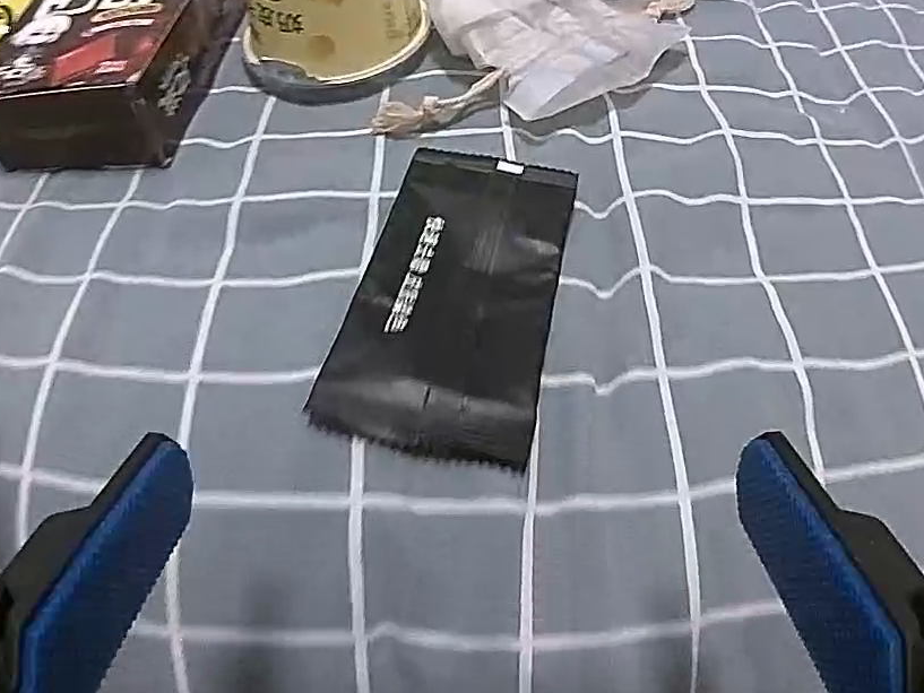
Question: Estimate the width of the black sachet: is it below 1 inch? Write 1 for yes and 0 for no.
Answer: 0

Question: Going by the photo, to move the box seen at (111,60) to where the white drawstring bag seen at (512,9) is, would you go right or left?
Answer: right

Question: Ignoring left and right, is the box seen at (111,60) up or down from the black sachet in the picture?
Answer: up

Question: The box seen at (111,60) is the target. Which way does the black sachet have to move in the image to reach it, right or left?
Answer: left

Question: Against the black sachet, is the white drawstring bag seen at (512,9) down or up in the picture?
Answer: up

